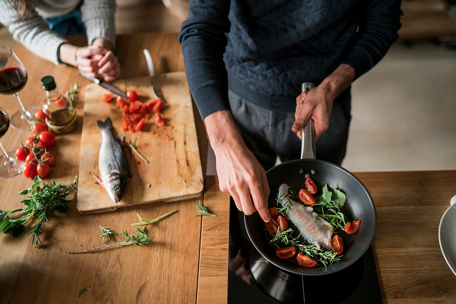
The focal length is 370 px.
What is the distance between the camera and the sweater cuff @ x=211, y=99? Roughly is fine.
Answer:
83cm or so.
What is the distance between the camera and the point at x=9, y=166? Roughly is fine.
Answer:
98cm or so.
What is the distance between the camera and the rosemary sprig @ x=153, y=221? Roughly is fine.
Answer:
88cm or so.
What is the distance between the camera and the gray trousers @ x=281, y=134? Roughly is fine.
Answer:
113cm or so.
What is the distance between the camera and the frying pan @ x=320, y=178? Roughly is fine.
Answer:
89cm or so.
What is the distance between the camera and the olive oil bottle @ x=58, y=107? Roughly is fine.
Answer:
105cm or so.
